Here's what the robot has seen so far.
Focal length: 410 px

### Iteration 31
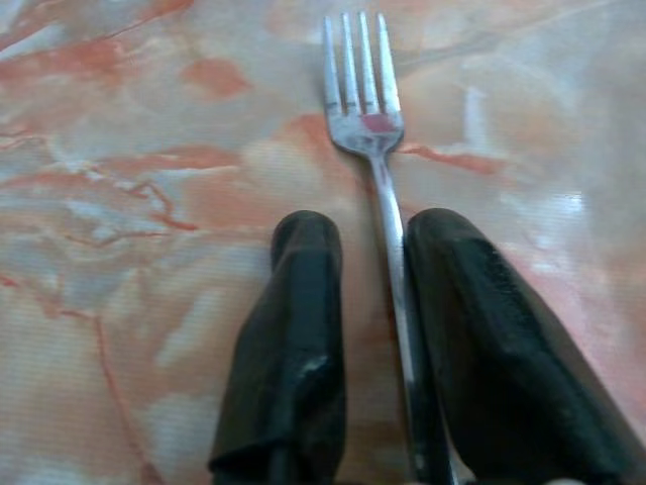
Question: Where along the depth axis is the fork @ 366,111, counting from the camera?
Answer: approximately 5.0 inches

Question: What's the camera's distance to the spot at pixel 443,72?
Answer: approximately 5.2 inches

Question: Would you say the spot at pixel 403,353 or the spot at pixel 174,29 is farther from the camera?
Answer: the spot at pixel 174,29


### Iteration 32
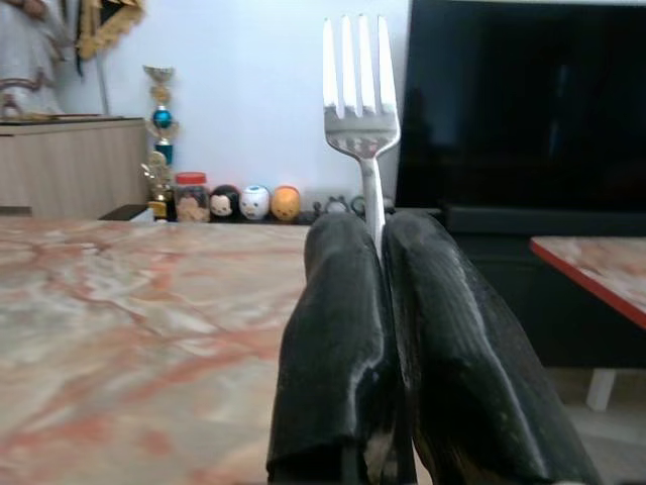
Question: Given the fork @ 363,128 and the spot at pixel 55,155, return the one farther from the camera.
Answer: the spot at pixel 55,155

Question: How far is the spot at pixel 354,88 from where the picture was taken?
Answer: approximately 4.9 inches

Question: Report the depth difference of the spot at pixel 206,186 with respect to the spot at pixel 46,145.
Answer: approximately 18.1 inches

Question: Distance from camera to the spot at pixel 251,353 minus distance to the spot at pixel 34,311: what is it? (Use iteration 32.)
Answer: approximately -2.4 inches

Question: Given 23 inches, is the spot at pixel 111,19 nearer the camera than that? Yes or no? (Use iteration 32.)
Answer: no


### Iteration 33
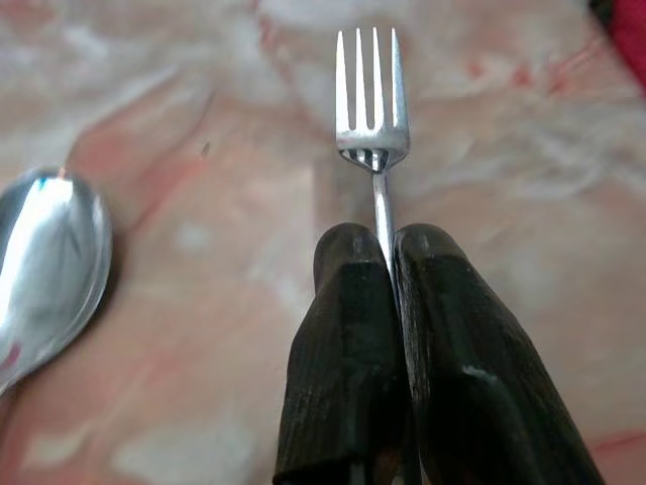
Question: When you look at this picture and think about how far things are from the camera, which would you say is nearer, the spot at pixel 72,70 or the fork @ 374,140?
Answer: the fork @ 374,140

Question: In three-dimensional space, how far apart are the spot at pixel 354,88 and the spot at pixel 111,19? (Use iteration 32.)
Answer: approximately 61.6 inches

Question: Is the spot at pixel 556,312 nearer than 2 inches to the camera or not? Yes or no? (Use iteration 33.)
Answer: no

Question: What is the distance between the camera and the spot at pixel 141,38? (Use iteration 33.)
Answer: approximately 7.3 inches

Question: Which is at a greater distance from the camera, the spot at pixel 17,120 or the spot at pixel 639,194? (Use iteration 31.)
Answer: the spot at pixel 17,120

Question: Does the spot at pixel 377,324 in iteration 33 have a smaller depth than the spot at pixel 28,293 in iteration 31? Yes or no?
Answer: yes

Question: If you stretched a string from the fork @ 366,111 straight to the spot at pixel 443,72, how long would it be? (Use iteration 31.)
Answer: approximately 1.2 inches

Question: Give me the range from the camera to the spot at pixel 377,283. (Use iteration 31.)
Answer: approximately 3.8 inches

